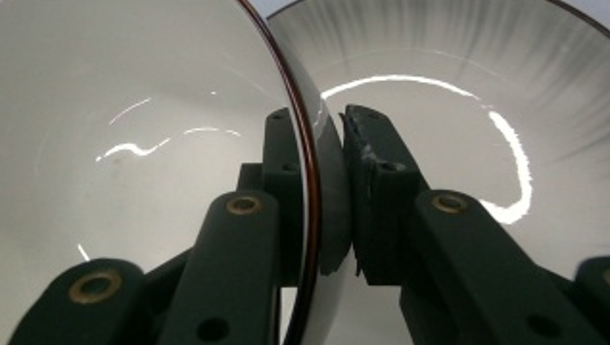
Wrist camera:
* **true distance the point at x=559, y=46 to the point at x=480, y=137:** 37 mm.
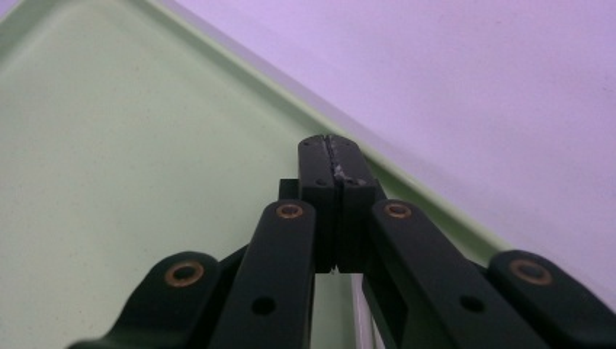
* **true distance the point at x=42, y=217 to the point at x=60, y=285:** 32 mm.
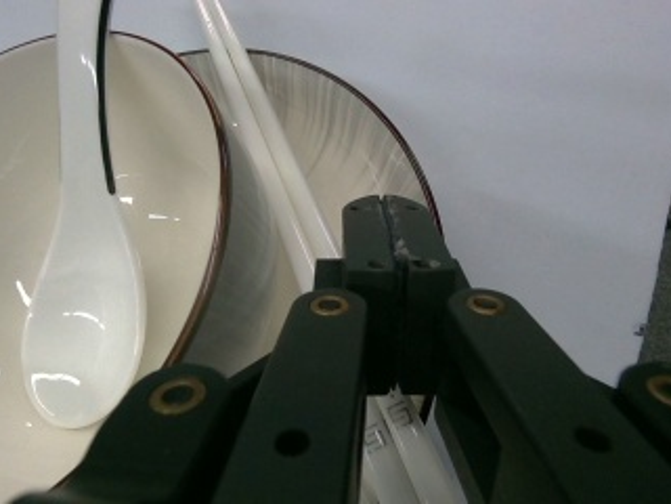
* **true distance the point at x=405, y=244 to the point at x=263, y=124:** 83 mm.
